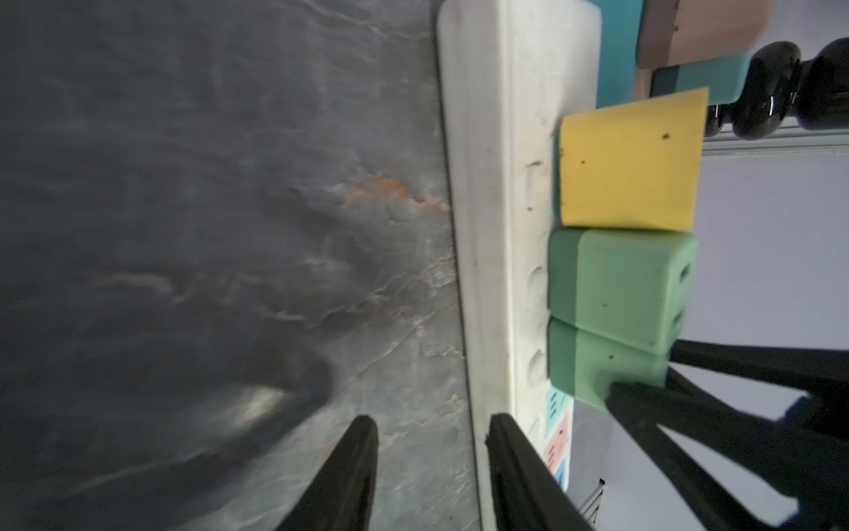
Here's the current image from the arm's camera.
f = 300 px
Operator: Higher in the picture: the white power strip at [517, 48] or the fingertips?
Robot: the white power strip at [517, 48]
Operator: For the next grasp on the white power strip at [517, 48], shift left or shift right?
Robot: right
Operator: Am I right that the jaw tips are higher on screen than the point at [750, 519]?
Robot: yes
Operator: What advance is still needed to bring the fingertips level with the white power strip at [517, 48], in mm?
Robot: ~49 mm
